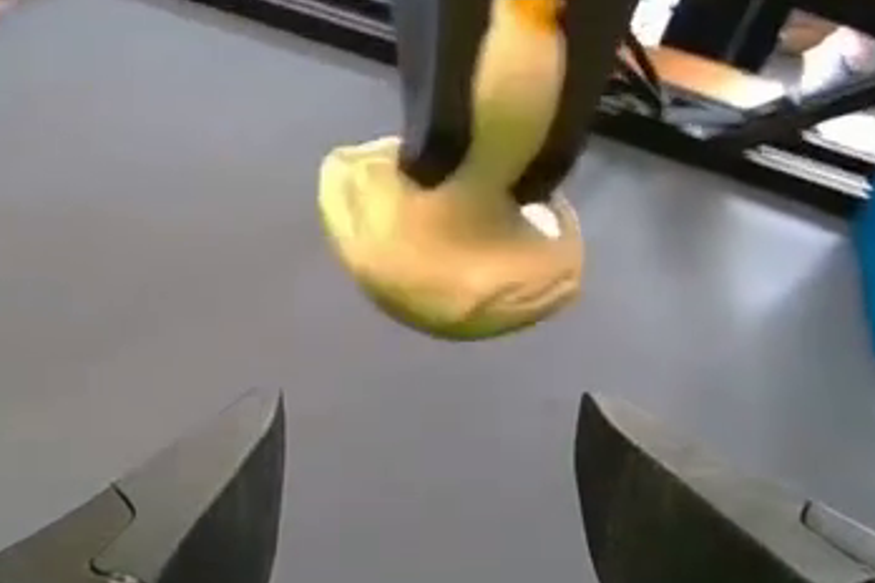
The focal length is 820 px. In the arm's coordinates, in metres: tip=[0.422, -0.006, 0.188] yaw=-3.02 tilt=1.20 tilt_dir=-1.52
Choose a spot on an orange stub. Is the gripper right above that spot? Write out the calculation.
Orange stub: at (536, 11)
Spot straight below the gripper: (422, 436)
Offset right in the image: about 0.000 m
Offset up in the image: about 0.009 m
Image right, in the arm's axes = (cos(yaw), sin(yaw)) = (cos(-3.02), sin(-3.02)) = (-0.993, -0.121)
Image up, in the arm's axes = (-sin(yaw), cos(yaw)) = (0.121, -0.993)
Move = offset right * image right + offset up * image up = 0.000 * (-0.993, -0.121) + 0.009 * (0.121, -0.993) = (0.001, -0.009) m
Goal = tip + move = (0.422, -0.006) + (0.001, -0.009) = (0.423, -0.015) m
Distance to move = sqrt(0.001^2 + (-0.009)^2) = 0.009 m
Lined up (within 0.02 m)? 0.009 < 0.02, so yes
